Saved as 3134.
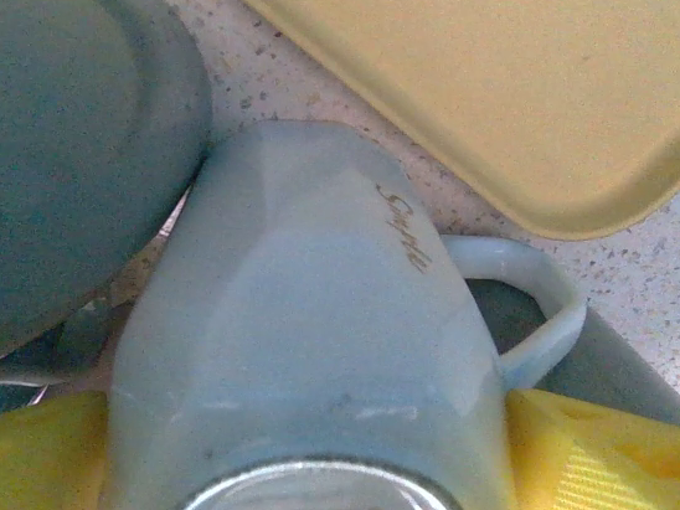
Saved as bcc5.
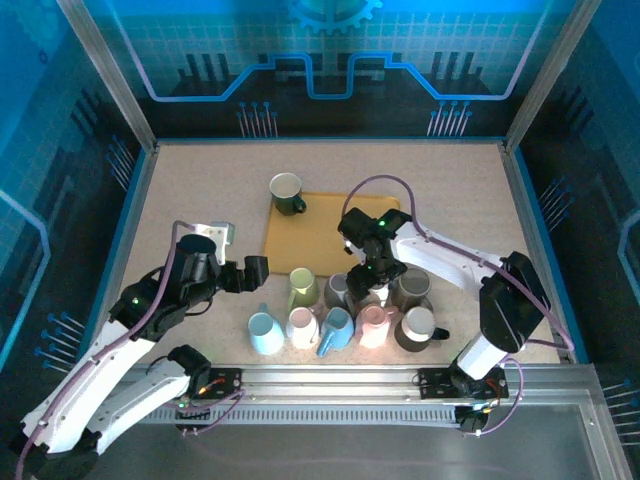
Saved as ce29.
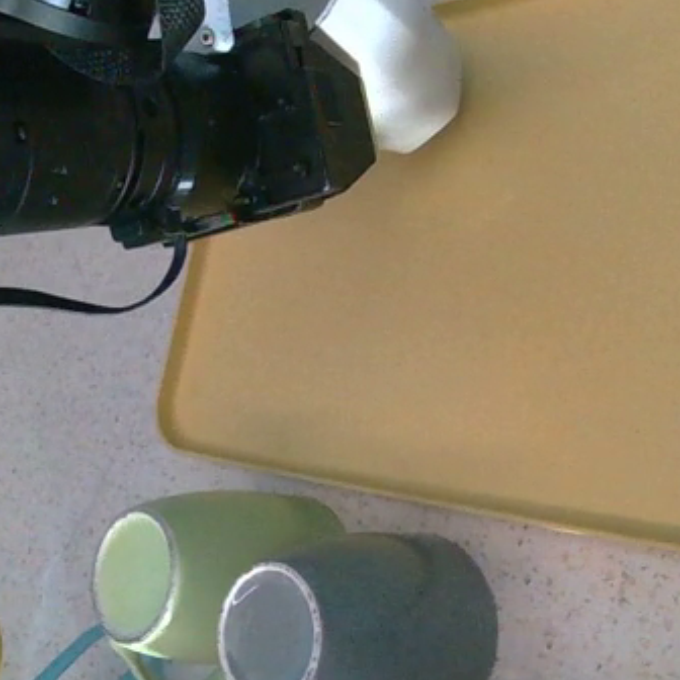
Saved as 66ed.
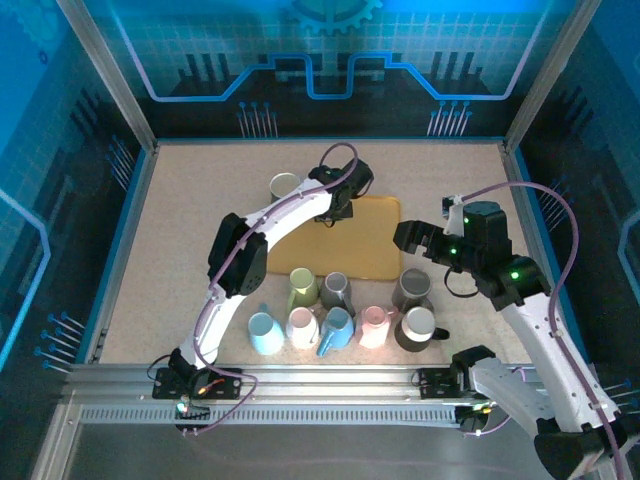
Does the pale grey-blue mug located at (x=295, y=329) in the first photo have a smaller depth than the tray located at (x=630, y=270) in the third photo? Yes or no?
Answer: Yes
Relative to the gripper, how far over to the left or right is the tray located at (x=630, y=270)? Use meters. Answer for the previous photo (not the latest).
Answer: Right by 0.110 m
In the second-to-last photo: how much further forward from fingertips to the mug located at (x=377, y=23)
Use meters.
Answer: 0.297 m
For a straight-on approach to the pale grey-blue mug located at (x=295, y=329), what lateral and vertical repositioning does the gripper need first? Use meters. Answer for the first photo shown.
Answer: Left by 0.002 m, up by 0.028 m
